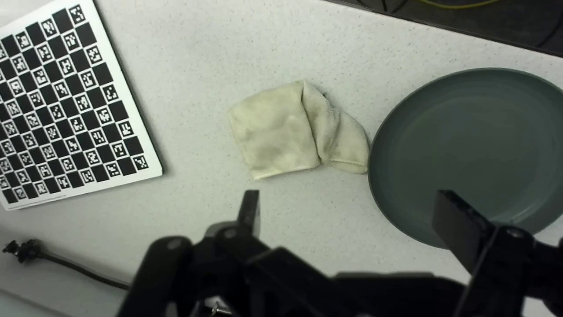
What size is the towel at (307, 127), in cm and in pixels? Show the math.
True size ≈ 18.1 cm
Edges: (233, 132), (359, 125)
Apparent size = √((359 − 233)² + (132 − 125)²) = 126 px
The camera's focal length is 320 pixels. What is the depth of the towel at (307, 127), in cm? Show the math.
Depth = focal length × true size ÷ apparent size = 320 × 18.1 ÷ 126 = 46.0 cm
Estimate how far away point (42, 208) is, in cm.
66.9
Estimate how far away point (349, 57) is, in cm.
42.6
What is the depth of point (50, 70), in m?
0.531
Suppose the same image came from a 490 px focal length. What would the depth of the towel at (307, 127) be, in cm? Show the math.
Depth = focal length × true size ÷ apparent size = 490 × 18.1 ÷ 126 = 70.4 cm
